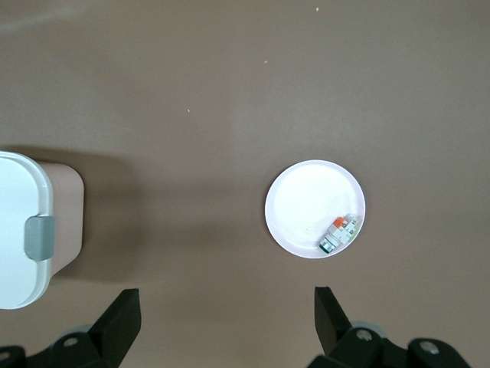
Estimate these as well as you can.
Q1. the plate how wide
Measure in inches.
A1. Somewhere near 7.2in.

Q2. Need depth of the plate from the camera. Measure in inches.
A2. It's roughly 22.0in from the lens.

